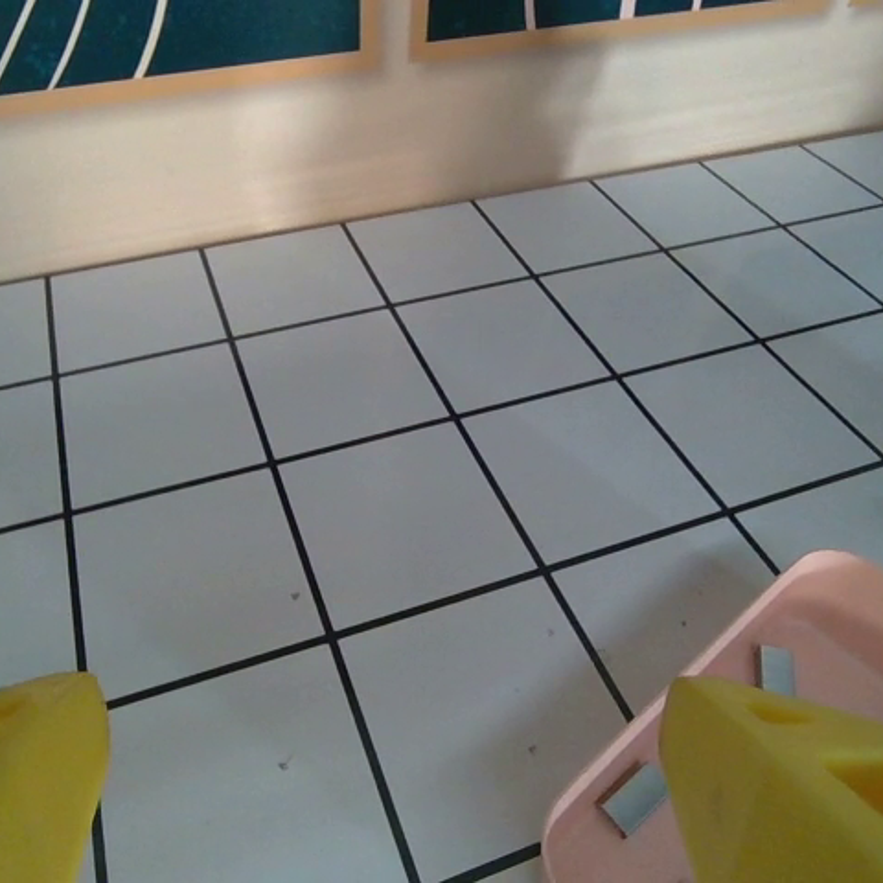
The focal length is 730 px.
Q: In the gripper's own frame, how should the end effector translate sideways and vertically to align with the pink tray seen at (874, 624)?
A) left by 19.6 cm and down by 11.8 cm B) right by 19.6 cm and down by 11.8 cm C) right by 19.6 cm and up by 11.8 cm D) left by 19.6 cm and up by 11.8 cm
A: B
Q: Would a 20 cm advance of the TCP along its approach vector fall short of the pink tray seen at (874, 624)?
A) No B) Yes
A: A
